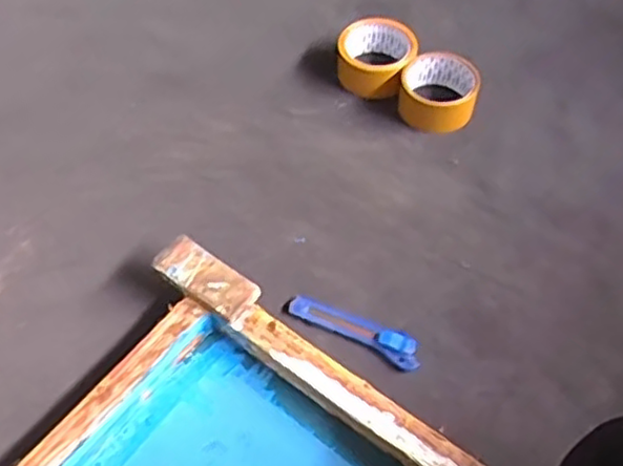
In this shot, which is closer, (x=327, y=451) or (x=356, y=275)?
(x=327, y=451)

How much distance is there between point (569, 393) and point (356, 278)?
8.56 inches

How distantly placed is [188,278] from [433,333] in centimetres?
23.7

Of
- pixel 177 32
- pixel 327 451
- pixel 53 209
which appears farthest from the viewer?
pixel 177 32

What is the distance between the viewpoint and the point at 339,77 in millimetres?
868

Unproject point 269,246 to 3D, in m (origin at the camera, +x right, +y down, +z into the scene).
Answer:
(-0.042, 0.013, 0.717)

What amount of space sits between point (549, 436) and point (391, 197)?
27.8 centimetres

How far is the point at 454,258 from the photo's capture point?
2.359 feet

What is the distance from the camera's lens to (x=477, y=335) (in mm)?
679

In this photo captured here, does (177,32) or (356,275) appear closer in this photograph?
(356,275)

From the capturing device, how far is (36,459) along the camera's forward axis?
0.59 meters

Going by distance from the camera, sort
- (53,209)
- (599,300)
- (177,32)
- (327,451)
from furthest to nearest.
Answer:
(177,32), (53,209), (599,300), (327,451)

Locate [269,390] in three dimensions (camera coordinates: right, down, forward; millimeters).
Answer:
(-39, 145, 659)

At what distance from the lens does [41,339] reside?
0.68 metres

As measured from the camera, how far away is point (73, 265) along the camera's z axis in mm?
730

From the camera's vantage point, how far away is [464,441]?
2.090 feet

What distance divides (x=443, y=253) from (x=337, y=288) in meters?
0.11

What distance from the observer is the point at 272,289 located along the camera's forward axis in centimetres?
71.7

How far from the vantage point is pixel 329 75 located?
85.8 centimetres

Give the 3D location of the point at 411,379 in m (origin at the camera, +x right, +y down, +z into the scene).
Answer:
(0.090, 0.133, 0.660)

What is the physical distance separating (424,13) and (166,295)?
48.4cm

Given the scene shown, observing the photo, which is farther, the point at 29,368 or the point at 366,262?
the point at 366,262

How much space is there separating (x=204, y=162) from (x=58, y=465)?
1.107ft
